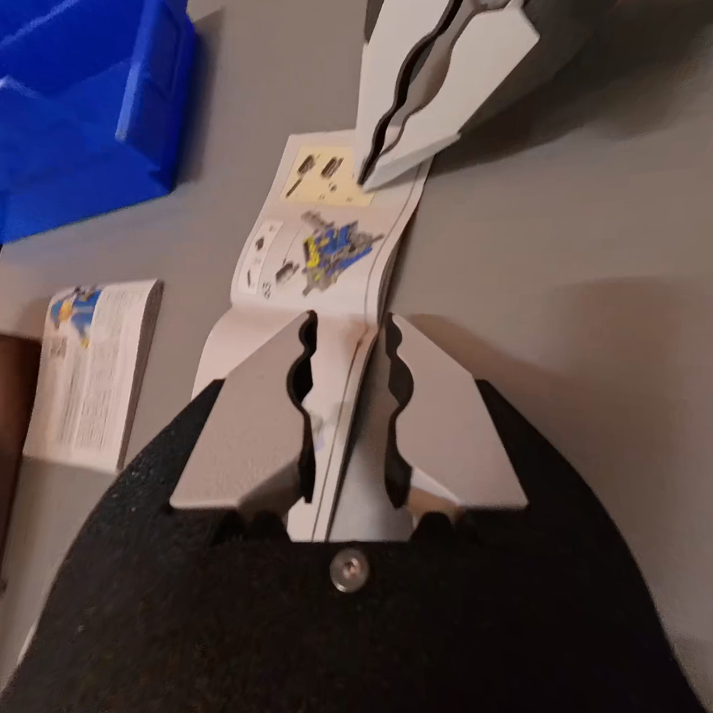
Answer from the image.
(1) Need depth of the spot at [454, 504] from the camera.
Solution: 6.4 cm
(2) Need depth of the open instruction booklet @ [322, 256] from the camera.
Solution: 18.5 cm
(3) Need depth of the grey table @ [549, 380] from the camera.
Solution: 14.8 cm
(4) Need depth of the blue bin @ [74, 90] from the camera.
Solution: 34.5 cm
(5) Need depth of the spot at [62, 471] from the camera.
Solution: 23.1 cm
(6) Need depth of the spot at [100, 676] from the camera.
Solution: 4.1 cm
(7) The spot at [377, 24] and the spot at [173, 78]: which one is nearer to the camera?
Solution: the spot at [377, 24]
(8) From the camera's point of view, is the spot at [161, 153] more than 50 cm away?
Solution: no
